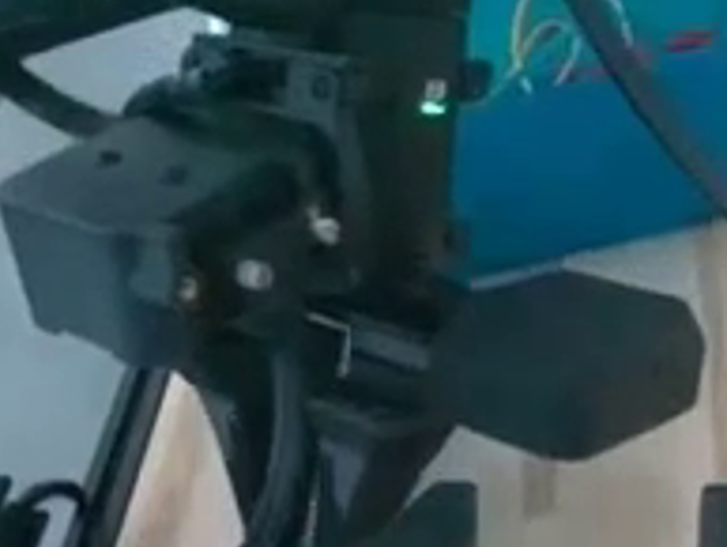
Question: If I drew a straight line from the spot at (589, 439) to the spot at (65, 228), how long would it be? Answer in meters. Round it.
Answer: 0.11 meters.

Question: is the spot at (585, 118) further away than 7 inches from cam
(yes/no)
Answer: Yes.

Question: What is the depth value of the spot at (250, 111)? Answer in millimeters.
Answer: 271 millimeters.

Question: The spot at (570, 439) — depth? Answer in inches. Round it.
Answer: 10 inches.

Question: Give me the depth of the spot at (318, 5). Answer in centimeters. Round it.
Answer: 26 centimeters.

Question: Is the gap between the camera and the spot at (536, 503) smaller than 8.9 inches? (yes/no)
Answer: No.

